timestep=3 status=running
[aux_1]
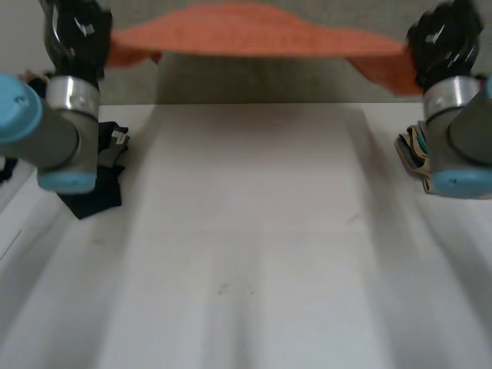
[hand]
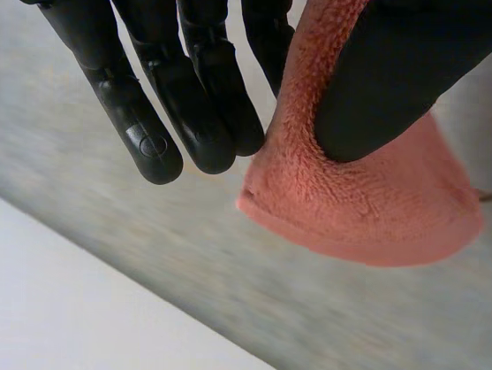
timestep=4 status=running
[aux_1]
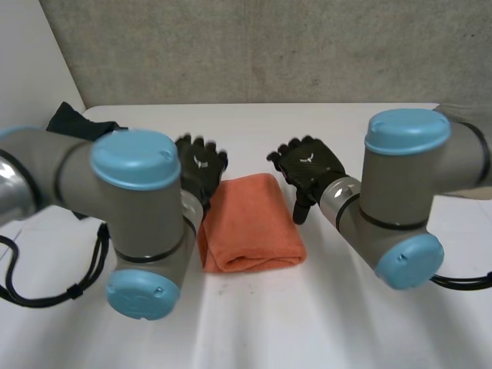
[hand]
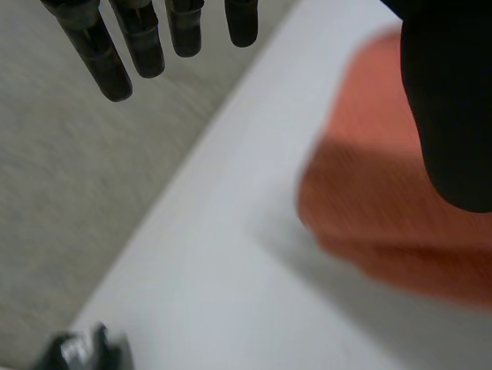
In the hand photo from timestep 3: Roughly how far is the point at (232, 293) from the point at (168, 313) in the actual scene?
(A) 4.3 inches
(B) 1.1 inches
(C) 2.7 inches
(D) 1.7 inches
(A)
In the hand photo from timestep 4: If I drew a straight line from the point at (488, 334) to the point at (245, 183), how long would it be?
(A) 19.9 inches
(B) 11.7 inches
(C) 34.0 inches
(B)
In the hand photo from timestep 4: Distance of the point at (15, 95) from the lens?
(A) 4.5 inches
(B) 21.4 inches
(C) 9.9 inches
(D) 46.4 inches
(B)
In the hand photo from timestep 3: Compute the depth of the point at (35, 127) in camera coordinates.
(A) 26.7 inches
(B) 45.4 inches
(A)
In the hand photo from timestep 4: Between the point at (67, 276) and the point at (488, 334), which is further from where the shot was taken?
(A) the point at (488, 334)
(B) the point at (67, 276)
(B)
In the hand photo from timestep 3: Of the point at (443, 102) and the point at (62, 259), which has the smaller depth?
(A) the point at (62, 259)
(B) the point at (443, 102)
(B)
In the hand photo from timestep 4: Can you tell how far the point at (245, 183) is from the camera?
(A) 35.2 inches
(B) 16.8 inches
(B)
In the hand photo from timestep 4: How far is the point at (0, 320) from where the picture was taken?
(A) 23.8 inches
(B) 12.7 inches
(A)
